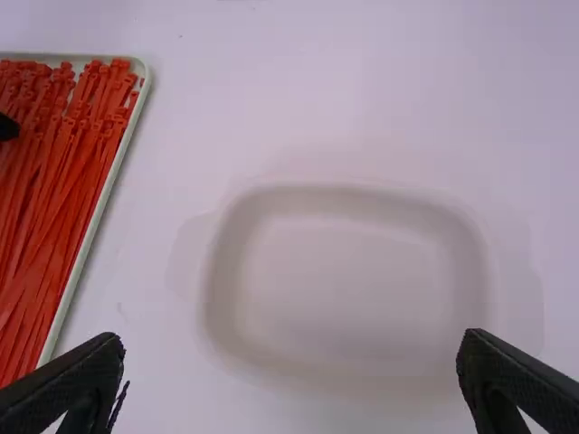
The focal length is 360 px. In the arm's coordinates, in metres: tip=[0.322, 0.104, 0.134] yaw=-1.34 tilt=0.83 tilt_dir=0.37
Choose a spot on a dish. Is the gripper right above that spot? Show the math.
Dish: at (344, 281)
Going straight down, the gripper lands at: (329, 356)
Offset right in the picture ≈ 0.013 m
Offset up in the picture ≈ 0.052 m
Picture right, in the arm's axes = (cos(yaw), sin(yaw)) = (cos(-1.34), sin(-1.34)) = (0.229, -0.973)
Picture up, in the arm's axes = (-sin(yaw), cos(yaw)) = (0.973, 0.229)
Move = offset right × picture right + offset up × picture up = 0.013 × (0.229, -0.973) + 0.052 × (0.973, 0.229) = (0.054, -0.001) m
Goal = tip + move = (0.322, 0.104) + (0.054, -0.001) = (0.376, 0.103) m
Distance to move = √(0.054² + (-0.001)²) = 0.054 m
Lined up (within 0.02 m)? 0.054 ≥ 0.02, so no
